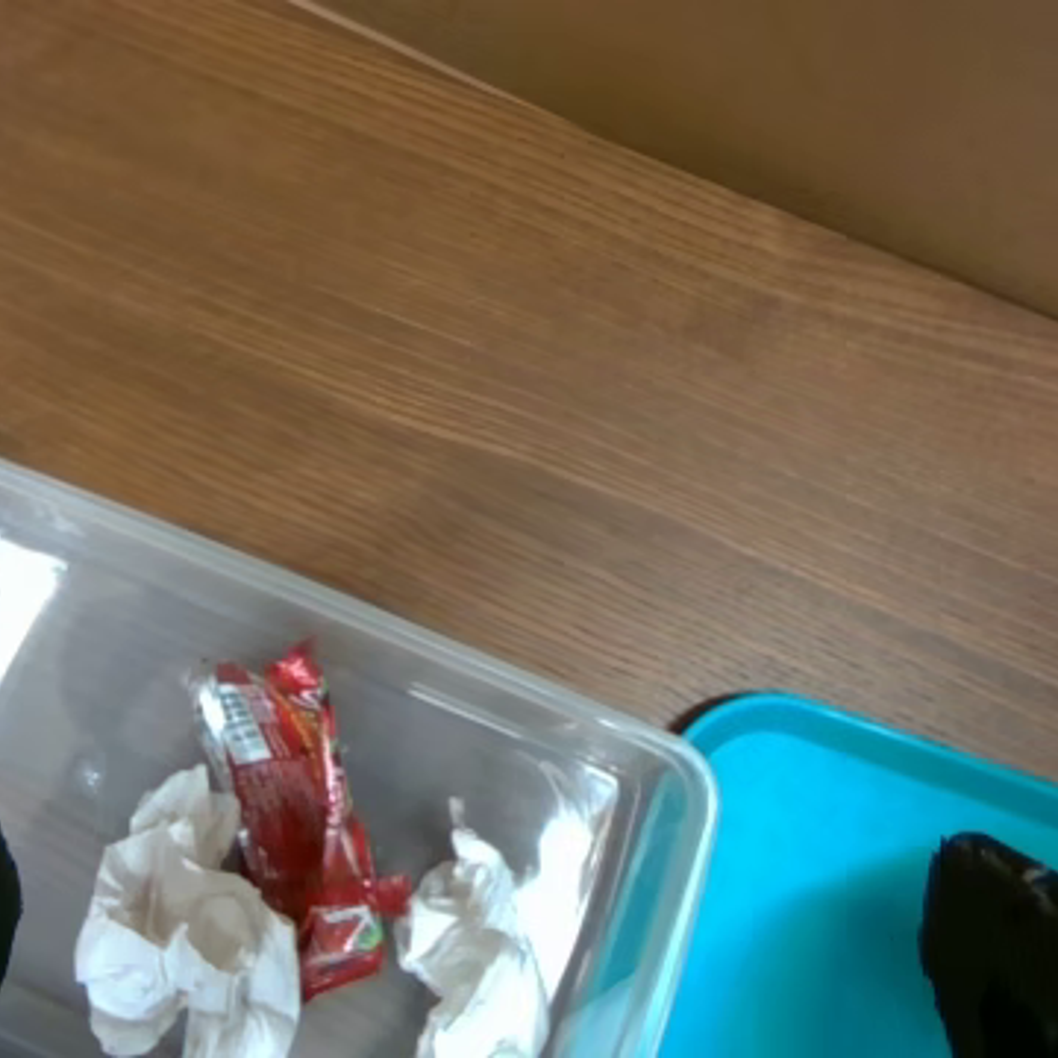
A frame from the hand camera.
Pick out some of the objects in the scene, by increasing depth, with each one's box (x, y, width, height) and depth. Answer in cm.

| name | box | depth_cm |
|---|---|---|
| crumpled white tissue | [73, 767, 227, 291] | 30.8 |
| crumpled white tissue | [394, 799, 156, 259] | 32.7 |
| red snack wrapper | [197, 644, 214, 355] | 36.0 |

